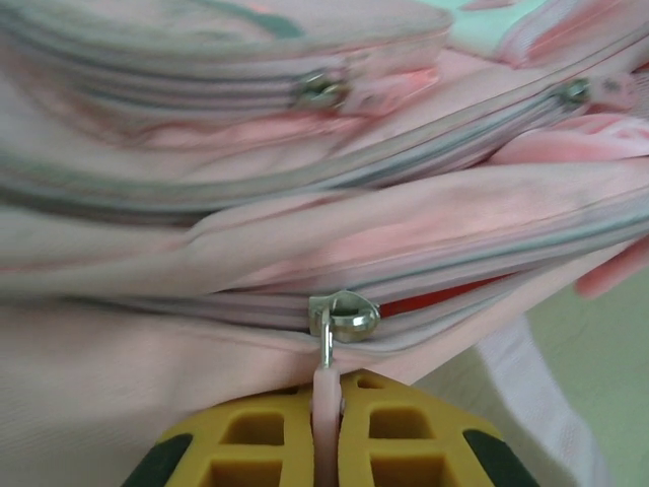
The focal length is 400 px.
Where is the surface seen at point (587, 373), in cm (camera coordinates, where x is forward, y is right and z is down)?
(20.7, 14.2, 7.0)

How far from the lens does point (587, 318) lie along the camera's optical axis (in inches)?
9.04

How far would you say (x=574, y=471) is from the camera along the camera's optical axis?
0.561ft

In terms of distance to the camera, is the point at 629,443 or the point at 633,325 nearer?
the point at 629,443

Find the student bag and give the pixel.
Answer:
(253, 233)

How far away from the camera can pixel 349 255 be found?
9.6 cm

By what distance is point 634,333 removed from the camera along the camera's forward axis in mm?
232

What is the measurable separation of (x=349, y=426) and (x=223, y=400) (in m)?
0.027

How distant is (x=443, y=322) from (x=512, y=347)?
132 mm

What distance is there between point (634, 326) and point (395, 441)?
25.0cm

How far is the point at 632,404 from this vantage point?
0.203m

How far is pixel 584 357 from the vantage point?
21.3 cm

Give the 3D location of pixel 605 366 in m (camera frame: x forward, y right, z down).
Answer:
(0.213, 0.155, 0.068)

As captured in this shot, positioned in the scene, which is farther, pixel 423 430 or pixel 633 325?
pixel 633 325

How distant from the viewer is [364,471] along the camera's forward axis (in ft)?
0.179

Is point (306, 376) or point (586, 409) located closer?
point (306, 376)

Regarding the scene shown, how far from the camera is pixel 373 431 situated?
0.072 m

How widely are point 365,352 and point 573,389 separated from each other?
16.8cm
